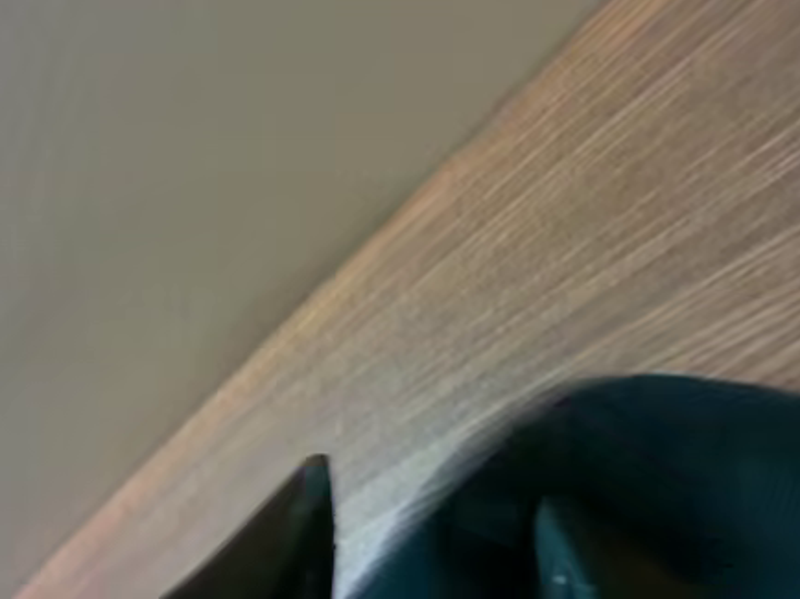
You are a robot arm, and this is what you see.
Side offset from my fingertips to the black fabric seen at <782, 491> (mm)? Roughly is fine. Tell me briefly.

From here, 84mm to the right.

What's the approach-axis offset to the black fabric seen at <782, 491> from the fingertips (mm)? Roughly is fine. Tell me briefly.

Approximately 40mm.

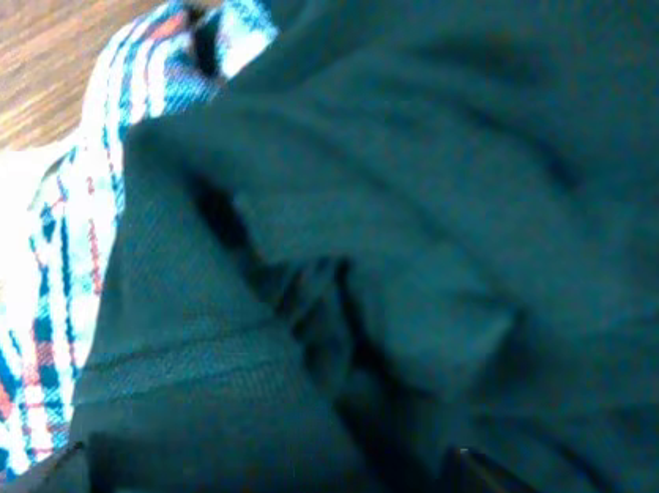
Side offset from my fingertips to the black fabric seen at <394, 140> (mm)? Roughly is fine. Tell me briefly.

From here, 18mm to the right.

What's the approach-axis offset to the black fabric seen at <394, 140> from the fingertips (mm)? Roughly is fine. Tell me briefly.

Approximately 8mm.

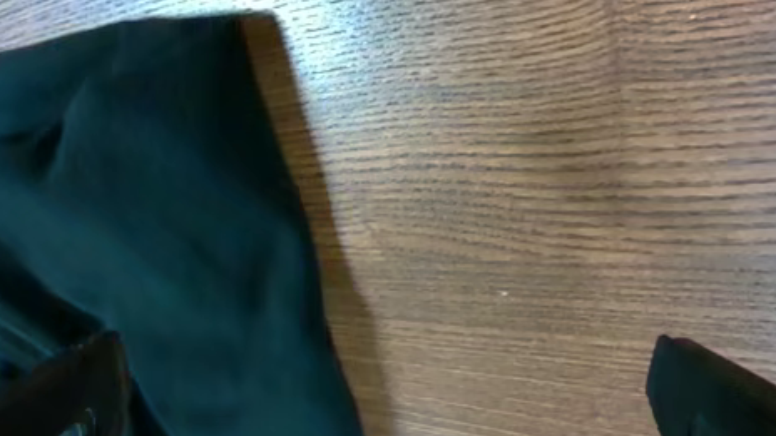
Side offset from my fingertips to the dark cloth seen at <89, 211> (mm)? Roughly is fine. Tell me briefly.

From here, 97mm to the left.

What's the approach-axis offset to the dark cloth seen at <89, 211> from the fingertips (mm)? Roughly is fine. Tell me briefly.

Approximately 73mm.

